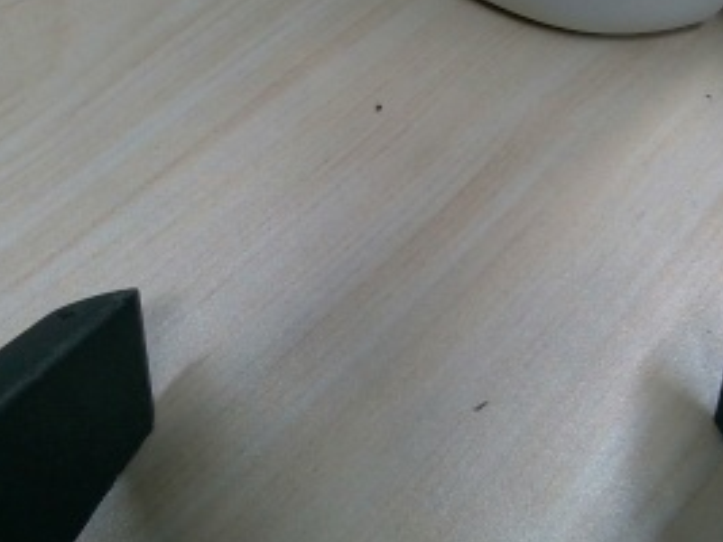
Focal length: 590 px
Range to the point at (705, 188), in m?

0.115m

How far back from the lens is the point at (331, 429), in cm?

9.5cm

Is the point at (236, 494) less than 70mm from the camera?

No

